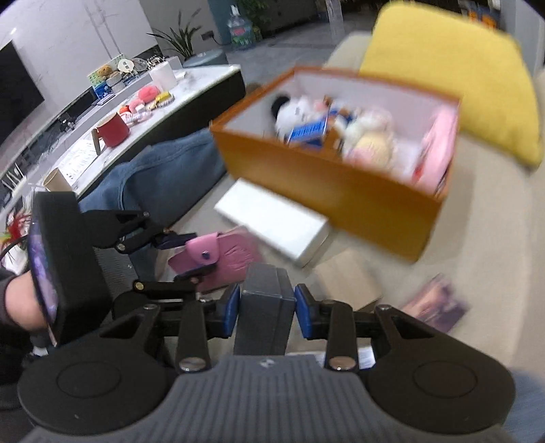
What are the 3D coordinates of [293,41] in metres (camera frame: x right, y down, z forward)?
(0.246, -2.068, 2.247)

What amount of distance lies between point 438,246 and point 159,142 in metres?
0.794

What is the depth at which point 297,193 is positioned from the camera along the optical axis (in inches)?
11.99

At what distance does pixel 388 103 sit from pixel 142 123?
71.9 cm

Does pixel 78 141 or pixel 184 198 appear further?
pixel 78 141

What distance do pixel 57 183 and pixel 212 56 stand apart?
0.989m

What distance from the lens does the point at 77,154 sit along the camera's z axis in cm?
75.7

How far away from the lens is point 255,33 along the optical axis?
2.319 metres

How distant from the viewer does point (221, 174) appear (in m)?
0.435

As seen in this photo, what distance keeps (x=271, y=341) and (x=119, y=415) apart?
3.60 inches

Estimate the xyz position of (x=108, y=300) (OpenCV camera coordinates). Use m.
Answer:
(-0.090, 0.039, 0.118)

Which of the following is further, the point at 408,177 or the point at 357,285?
the point at 408,177

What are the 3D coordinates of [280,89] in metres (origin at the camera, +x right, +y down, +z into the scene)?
(0.017, -0.237, 0.386)

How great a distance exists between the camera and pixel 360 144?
0.307m

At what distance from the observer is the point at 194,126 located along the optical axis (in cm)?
83.8

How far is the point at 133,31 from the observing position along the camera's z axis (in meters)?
1.528

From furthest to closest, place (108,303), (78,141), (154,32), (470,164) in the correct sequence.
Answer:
(154,32) → (78,141) → (470,164) → (108,303)

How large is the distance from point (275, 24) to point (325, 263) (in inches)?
129.64

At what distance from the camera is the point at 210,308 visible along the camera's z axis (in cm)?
9.5

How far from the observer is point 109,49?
4.859 ft

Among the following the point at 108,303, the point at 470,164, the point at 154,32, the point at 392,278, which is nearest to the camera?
the point at 108,303

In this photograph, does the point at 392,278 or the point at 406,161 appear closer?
the point at 392,278

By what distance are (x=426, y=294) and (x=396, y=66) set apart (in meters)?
0.438
